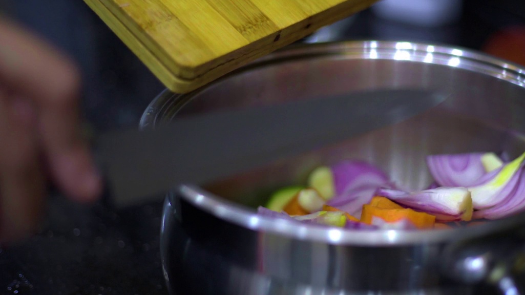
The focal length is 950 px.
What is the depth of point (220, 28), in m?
0.468
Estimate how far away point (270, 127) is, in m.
0.495
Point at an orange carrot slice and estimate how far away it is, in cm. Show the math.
Pixel: (397, 215)
Endpoints: (362, 211), (434, 220)
Apparent span = √((434 − 362)² + (220 − 211)²) = 73 px
Physical span ≈ 3.6 cm
Depth = focal length × physical span / apparent span = 950 × 3.6 / 73 = 46.8 cm
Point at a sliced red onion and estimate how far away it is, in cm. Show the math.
Pixel: (435, 201)
Endpoints: (376, 193), (472, 206)
Apparent span = √((472 − 376)² + (206 − 193)²) = 97 px
Physical span ≈ 5.0 cm
Depth = focal length × physical span / apparent span = 950 × 5.0 / 97 = 49.0 cm
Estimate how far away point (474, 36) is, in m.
0.911
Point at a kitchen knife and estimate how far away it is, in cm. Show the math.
Pixel: (243, 139)
Endpoints: (102, 170), (440, 94)
Apparent span = √((440 − 102)² + (170 − 94)²) = 346 px
Physical span ≈ 17.4 cm
Depth = focal length × physical span / apparent span = 950 × 17.4 / 346 = 47.8 cm
